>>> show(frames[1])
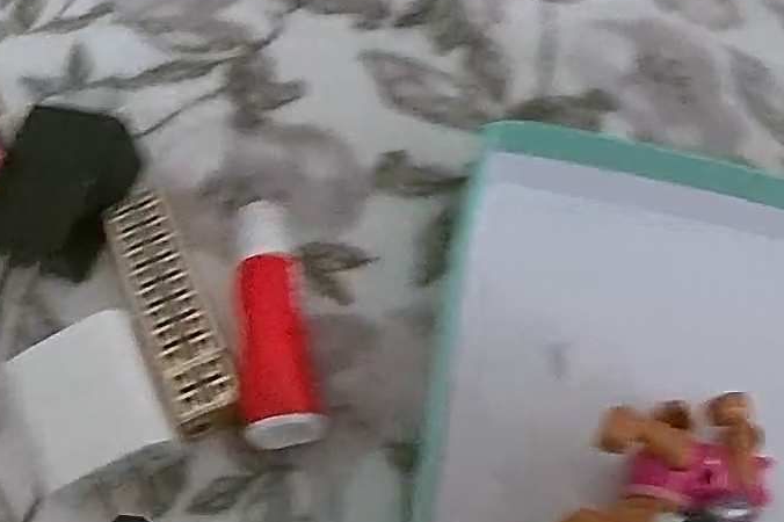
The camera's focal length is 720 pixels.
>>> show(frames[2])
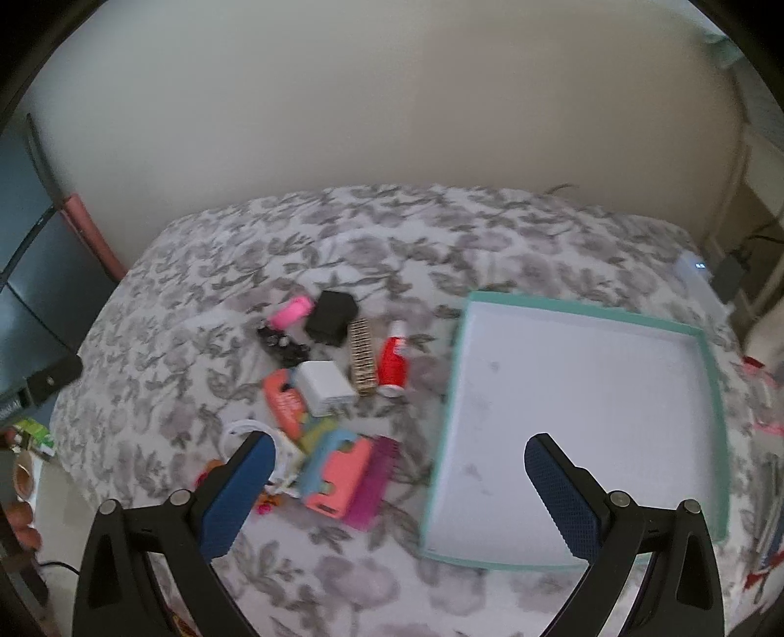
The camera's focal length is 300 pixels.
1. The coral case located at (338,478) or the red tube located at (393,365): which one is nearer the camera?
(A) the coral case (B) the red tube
(A) the coral case
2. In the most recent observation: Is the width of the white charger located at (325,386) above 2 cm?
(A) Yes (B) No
(A) Yes
